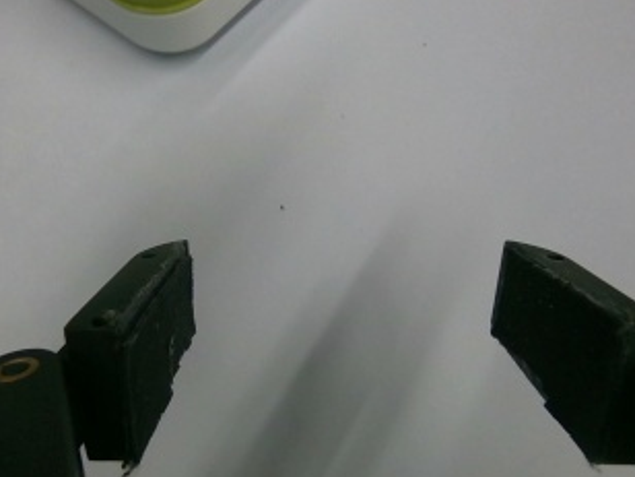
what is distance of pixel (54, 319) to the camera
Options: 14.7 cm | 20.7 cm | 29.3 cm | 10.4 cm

14.7 cm

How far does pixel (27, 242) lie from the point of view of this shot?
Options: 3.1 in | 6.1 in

6.1 in

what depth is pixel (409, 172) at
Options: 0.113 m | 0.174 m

0.174 m

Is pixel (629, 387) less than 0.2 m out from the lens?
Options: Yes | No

Yes

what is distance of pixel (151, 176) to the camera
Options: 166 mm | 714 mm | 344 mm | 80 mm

166 mm

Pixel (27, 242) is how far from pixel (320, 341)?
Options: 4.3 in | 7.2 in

4.3 in

